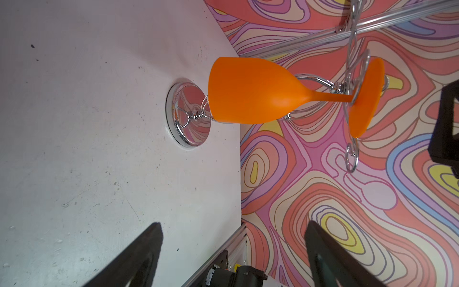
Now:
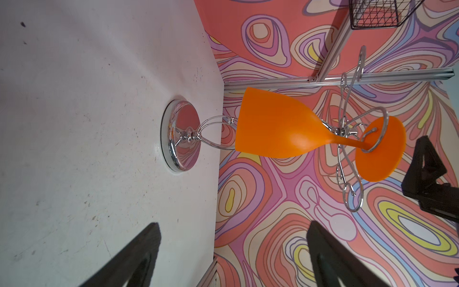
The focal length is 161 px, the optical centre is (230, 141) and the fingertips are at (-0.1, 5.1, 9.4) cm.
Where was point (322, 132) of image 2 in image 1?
[298, 91]
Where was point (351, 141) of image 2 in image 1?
[335, 96]
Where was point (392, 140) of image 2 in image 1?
[370, 87]
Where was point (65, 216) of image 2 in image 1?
[93, 181]
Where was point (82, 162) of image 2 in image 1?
[97, 143]
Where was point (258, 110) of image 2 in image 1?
[225, 80]
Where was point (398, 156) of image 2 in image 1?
[375, 104]
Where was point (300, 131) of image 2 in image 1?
[274, 93]
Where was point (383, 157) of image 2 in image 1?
[364, 108]
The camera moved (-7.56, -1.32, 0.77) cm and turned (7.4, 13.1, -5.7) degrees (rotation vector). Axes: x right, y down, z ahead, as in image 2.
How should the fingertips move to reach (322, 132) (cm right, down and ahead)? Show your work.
Match in image 1: (298, 91)
Lens distortion: small
With the camera's turn undone = (298, 91) rotated by (-7.4, -13.1, 5.7) degrees = (260, 120)
Shift in x = 260 - 322 = -62 px
Pixels from centre = 260 - 230 = 30 px
Depth = (focal length × move right - pixels from centre × move ahead) / shift = (161 × (-7.56) - 30 × 0.77) / (-62) = (-1217.16 - 23.1) / (-62) = -1240.26 / (-62) = 20.0 cm
Right of the camera = (x - centre x) × depth / focal length = (322 - 230) × 20.0 / 161 = 11.4 cm
Down from the camera = (y - centre y) × depth / focal length = (132 - 141) × 20.0 / 161 = -1.1 cm
Offset = (right, down, depth) - fingertips = (11.4, -1.1, 20.0) - (-0.1, 5.1, 9.4) = (11.5, -6.2, 10.6) cm
Would closing now pinch that exact spot? no
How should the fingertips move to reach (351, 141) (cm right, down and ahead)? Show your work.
Match in image 1: (335, 96)
Lens distortion: small
With the camera's turn undone = (335, 96) rotated by (-7.4, -13.1, 5.7) degrees = (289, 129)
Shift in x = 289 - 351 = -62 px
Pixels from centre = 289 - 230 = 59 px
Depth = (focal length × move right - pixels from centre × move ahead) / shift = (161 × (-7.56) - 59 × 0.77) / (-62) = (-1217.16 - 45.43) / (-62) = -1262.59 / (-62) = 20.4 cm
Right of the camera = (x - centre x) × depth / focal length = (351 - 230) × 20.4 / 161 = 15.3 cm
Down from the camera = (y - centre y) × depth / focal length = (141 - 141) × 20.4 / 161 = 0.0 cm
Offset = (right, down, depth) - fingertips = (15.3, 0.0, 20.4) - (-0.1, 5.1, 9.4) = (15.4, -5.1, 11.0) cm
Would closing now pinch that exact spot? no
